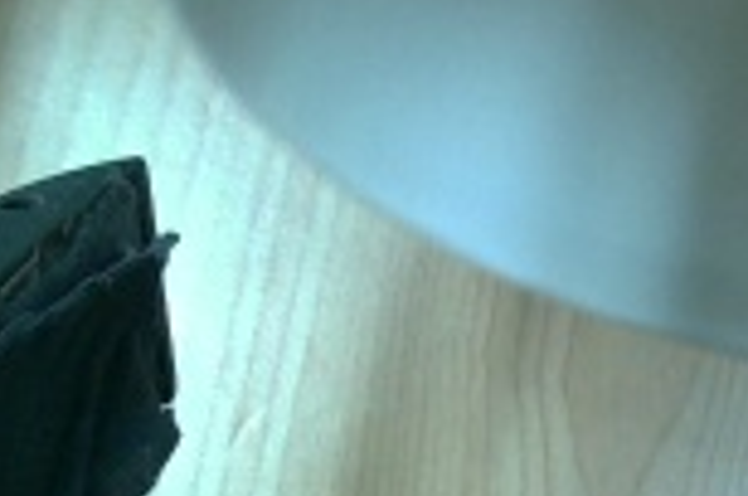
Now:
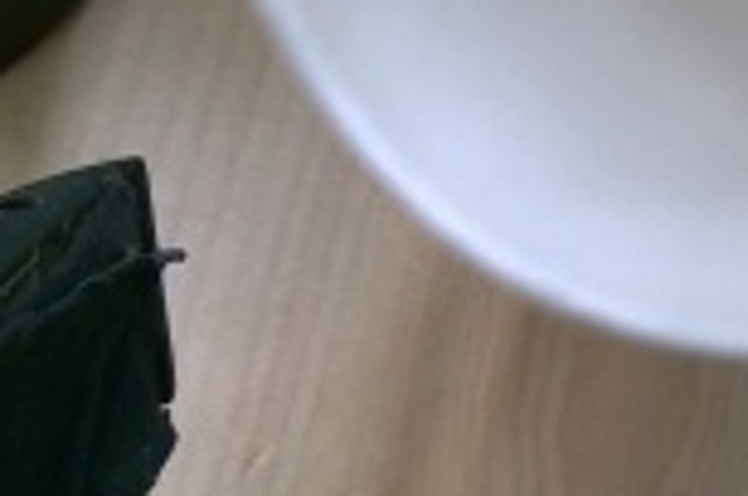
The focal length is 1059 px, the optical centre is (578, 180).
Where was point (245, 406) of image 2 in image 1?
[231, 366]
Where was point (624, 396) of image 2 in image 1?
[629, 341]
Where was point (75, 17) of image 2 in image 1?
out of view
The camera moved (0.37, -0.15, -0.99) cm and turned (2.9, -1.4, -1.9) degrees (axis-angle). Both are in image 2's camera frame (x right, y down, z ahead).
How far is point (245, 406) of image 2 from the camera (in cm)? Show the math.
Same point in image 1: (231, 366)
Lens distortion: small
Without the rotation = (231, 366) rotated by (-2.9, 1.4, 1.9) degrees = (249, 409)
Shift in x = 249 - 245 = 4 px, too small to triangulate
Depth by eye ≈ 17.3 cm
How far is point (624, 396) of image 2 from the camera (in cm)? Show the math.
Same point in image 1: (629, 341)
Lens distortion: small
Without the rotation = (629, 341) rotated by (-2.9, 1.4, 1.9) degrees = (649, 399)
Shift in x = 649 - 624 = 25 px
Pixels from centre = 649 - 578 = 71 px
Depth = (focal length · move right - pixels from centre · move ahead) / shift = (1059 · 0.37 - 71 · (-0.99)) / 25 = (391.83 - (-70.29)) / 25 = 462.12 / 25 = 18.5 cm
